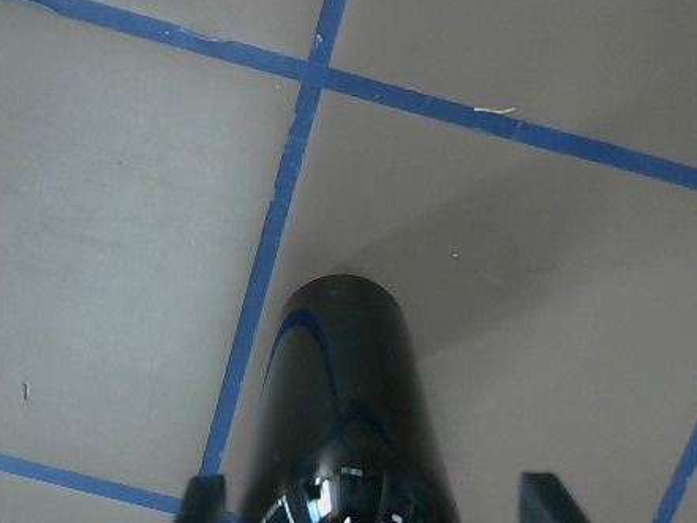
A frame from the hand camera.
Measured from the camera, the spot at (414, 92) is 0.34 m away.
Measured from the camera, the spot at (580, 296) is 0.37 m away.
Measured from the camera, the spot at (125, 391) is 0.38 m away.
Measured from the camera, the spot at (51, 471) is 0.39 m away.
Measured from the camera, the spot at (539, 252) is 0.36 m away.
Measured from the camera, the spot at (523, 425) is 0.38 m away.
